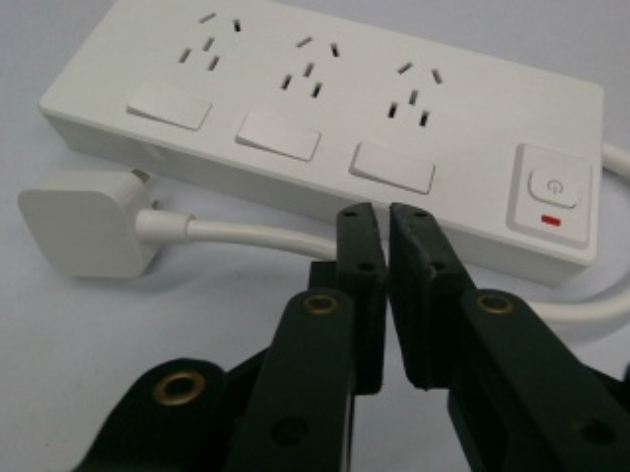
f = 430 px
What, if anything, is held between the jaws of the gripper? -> Nothing
Which has more distance from the camera: the power strip at pixel [329, 118] or the point at [530, 244]? -> power strip at pixel [329, 118]
For the point at [180, 81] and the point at [91, 400], which is farther from the camera? -> point at [180, 81]
Estimate the camera's range to the point at [46, 83]. Use mm. -> 210
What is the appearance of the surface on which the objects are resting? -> The objects are resting on a plain, pale surface.
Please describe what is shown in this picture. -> A black gripper is positioned in front of a white power strip with several sockets and switches, with a white cord and plug lying beside it on a pale surface.
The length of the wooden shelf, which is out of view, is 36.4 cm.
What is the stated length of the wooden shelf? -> 36.4 cm
Tell me the distance from the viewpoint to the point at [30, 445]. Use mm. -> 146
